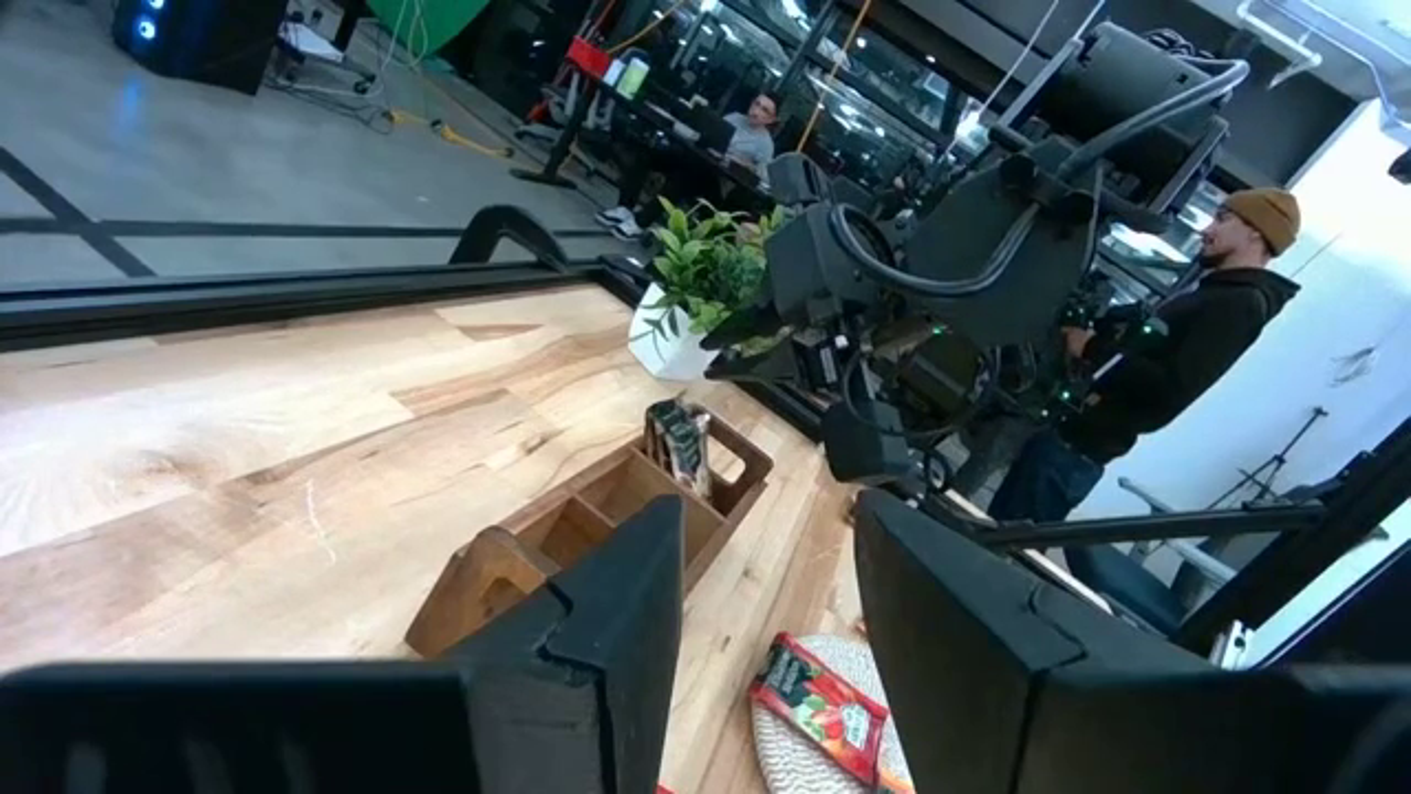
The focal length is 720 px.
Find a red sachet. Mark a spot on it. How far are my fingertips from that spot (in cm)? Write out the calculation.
Where the fingertips would meet: pixel (776, 531), depth ≈ 11.0 cm
Red sachet: pixel (801, 691), depth ≈ 37.1 cm
Forward = object depth - fingertip depth = 37.1 - 11.0 = 26.1 cm
Right of the fingertips ≈ 3.7 cm
Down from the fingertips ≈ 12.9 cm
Straight-line distance = sqrt(forward^2 + right^2 + down^2) = sqrt(26.1^2 + 3.7^2 + 12.9^2) = 29.3 cm
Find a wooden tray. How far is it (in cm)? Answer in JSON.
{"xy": [565, 521], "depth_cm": 33.7}
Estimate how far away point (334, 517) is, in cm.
30.8
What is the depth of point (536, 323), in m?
0.609
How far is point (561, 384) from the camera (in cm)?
54.0
